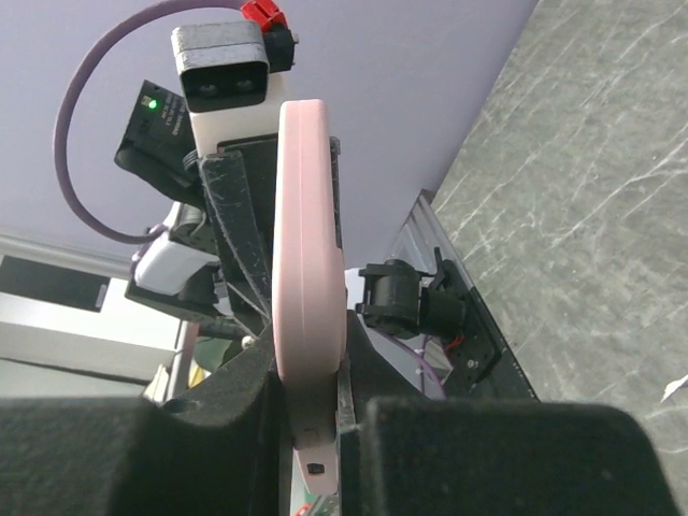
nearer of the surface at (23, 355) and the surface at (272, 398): surface at (272, 398)
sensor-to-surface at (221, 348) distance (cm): 173.3
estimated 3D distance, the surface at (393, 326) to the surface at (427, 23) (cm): 45.3
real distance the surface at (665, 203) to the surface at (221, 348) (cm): 157.0
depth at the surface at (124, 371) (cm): 327.5
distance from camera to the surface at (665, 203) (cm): 39.7
